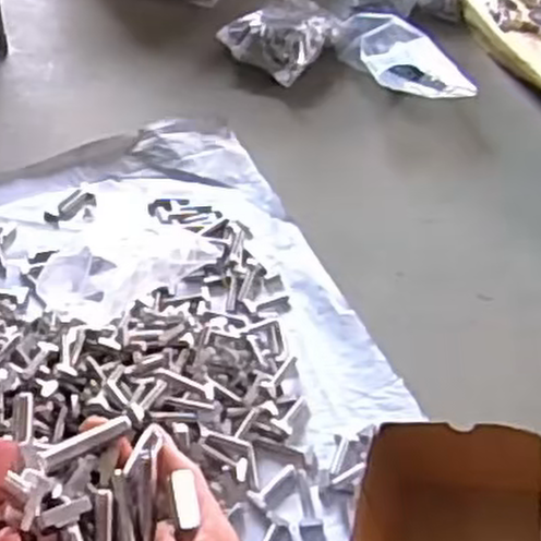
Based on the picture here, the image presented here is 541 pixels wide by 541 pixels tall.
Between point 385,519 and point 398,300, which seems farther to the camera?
point 398,300

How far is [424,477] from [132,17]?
35.87 inches

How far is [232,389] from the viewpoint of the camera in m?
0.834

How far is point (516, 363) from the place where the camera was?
0.965 metres

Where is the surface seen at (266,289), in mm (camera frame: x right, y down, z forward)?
(-5, 21, 951)

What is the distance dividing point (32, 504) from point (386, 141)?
36.55 inches

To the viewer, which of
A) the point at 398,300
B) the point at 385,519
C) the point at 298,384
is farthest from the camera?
the point at 398,300

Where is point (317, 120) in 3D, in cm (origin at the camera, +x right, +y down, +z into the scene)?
(6.9, -21.8, 118.2)

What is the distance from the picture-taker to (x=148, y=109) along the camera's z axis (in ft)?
3.752

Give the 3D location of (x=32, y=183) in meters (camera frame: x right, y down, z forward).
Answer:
(-0.305, -0.110, 1.015)

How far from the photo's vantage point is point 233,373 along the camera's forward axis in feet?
2.776

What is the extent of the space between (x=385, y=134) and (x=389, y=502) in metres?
0.585

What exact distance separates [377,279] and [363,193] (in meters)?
0.130

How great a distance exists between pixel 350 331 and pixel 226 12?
2.234 feet

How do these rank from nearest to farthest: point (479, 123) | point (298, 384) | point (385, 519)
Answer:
point (385, 519) < point (298, 384) < point (479, 123)

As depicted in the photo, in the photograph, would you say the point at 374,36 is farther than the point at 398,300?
Yes

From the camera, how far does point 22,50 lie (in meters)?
1.196

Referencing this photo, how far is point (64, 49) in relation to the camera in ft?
4.021

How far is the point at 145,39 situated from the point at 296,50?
0.898ft

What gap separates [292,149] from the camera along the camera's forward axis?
115.2 cm

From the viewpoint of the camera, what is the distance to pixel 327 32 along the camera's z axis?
4.149 ft

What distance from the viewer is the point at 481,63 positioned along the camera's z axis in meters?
1.308

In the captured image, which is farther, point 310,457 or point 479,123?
point 479,123
